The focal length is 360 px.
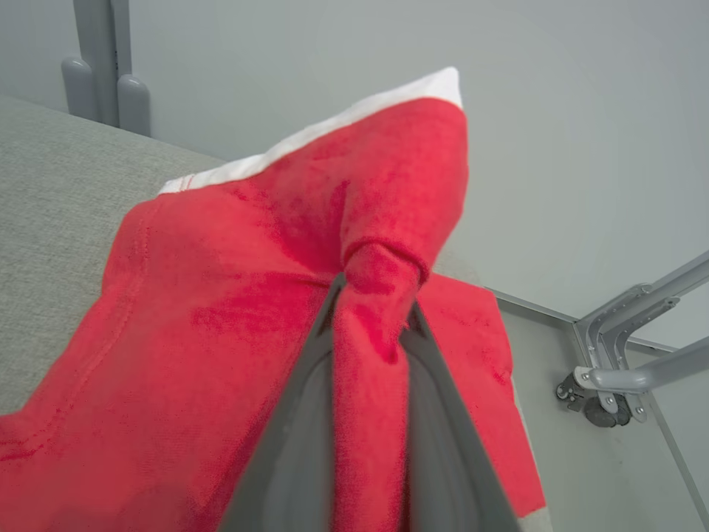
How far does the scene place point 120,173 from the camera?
23.5 cm

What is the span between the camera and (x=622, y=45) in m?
0.427

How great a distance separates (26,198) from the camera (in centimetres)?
19.7

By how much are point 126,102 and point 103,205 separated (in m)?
0.406

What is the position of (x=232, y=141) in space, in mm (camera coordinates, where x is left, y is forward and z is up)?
(190, 570, 194)

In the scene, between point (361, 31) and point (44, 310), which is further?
point (361, 31)

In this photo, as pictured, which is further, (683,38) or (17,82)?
(17,82)

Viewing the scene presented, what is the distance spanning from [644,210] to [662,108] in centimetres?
17.9

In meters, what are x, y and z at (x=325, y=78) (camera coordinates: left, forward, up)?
(0.039, 0.487, 0.252)

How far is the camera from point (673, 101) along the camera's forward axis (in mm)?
461

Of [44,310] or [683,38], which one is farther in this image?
[683,38]

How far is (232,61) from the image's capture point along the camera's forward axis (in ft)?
1.563

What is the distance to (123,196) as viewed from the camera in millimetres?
224

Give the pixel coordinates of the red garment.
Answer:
[219,309]

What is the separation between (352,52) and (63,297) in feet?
1.404

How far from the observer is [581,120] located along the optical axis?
1.665 feet

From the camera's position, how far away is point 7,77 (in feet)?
1.620

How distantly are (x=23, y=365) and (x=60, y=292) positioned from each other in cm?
3.6
